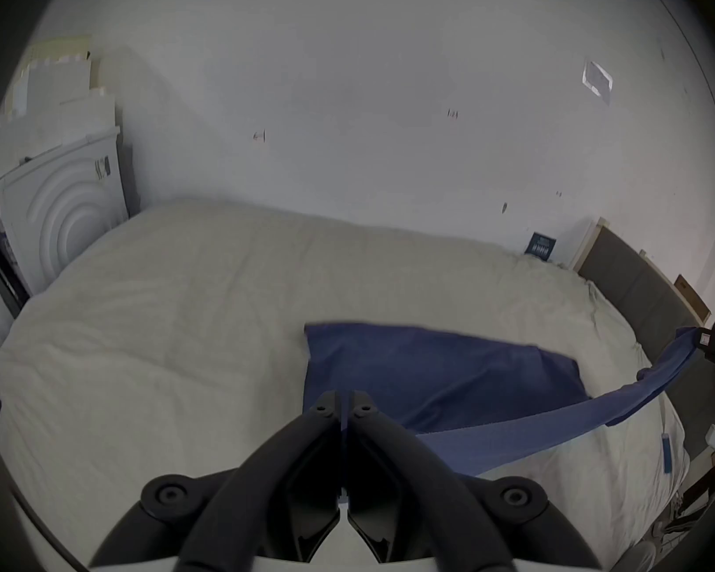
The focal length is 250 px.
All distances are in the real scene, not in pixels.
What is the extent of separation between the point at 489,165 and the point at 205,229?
39.29 inches

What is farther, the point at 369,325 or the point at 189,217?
the point at 189,217

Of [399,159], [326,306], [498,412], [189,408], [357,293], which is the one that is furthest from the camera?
[399,159]

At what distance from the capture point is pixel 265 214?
2.589 feet

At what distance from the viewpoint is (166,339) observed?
33.1cm

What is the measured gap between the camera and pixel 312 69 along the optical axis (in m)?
0.586

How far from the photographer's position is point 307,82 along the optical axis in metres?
0.614

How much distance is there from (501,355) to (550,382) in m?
0.137

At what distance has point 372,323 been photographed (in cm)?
47.0

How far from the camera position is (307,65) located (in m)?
0.575

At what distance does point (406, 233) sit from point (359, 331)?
0.545 meters

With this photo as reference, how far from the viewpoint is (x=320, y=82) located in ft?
2.015

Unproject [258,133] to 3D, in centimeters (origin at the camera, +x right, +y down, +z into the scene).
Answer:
(-33.6, -52.7, 70.8)

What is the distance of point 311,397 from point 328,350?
9.0cm

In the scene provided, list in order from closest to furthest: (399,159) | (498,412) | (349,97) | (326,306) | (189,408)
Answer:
1. (189,408)
2. (498,412)
3. (326,306)
4. (349,97)
5. (399,159)

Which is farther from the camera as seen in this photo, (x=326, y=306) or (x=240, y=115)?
(x=240, y=115)

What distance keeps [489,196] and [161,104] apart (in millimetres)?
1337

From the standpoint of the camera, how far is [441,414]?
0.335 meters

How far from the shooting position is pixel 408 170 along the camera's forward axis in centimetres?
80.8

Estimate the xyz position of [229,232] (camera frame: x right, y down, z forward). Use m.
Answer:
(-0.367, -0.156, 0.645)

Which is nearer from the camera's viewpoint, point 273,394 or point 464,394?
point 273,394

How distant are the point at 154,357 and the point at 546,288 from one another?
3.639ft

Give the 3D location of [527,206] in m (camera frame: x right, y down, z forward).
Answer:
(0.731, -0.336, 0.879)
